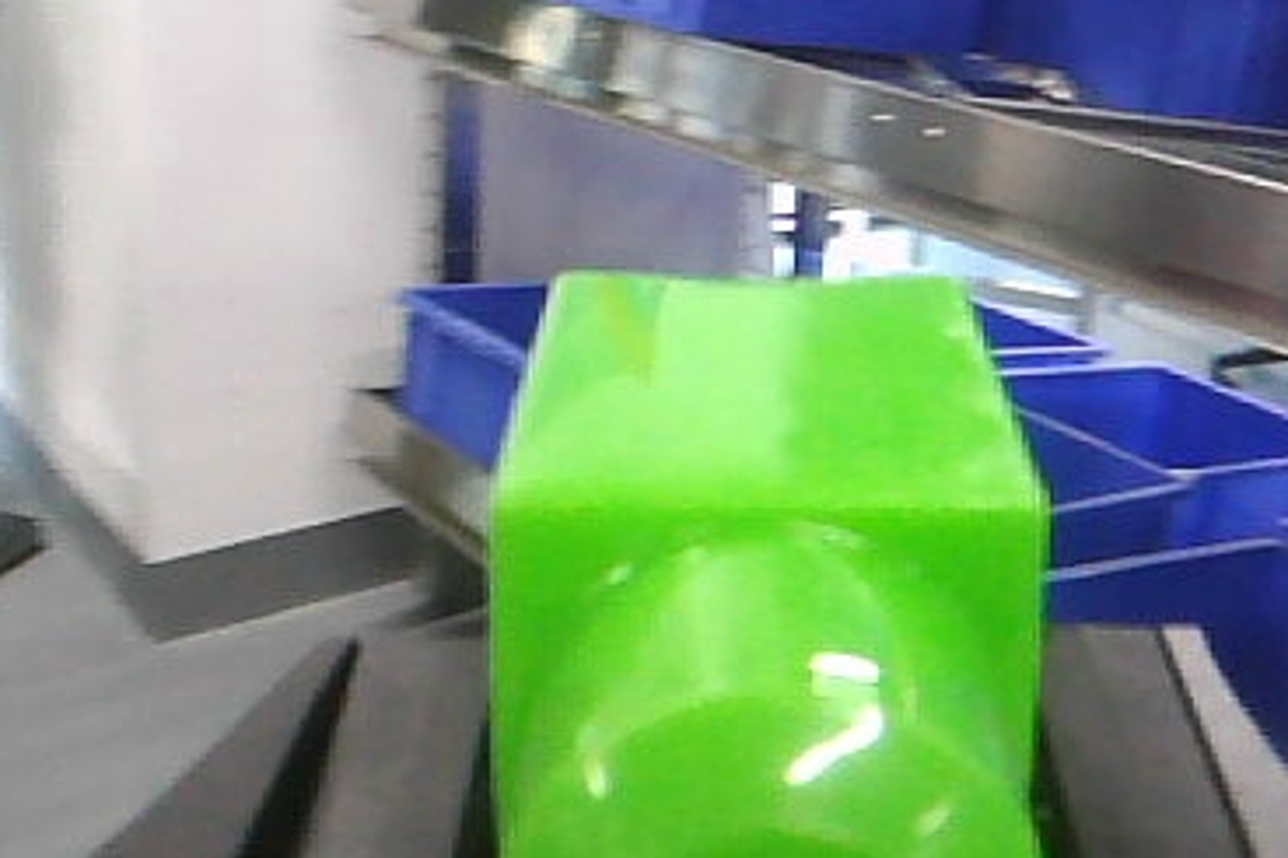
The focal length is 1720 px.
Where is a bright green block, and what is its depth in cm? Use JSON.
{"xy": [768, 513], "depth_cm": 9.0}
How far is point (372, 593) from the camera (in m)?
2.231
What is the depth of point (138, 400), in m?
2.012
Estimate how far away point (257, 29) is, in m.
1.952
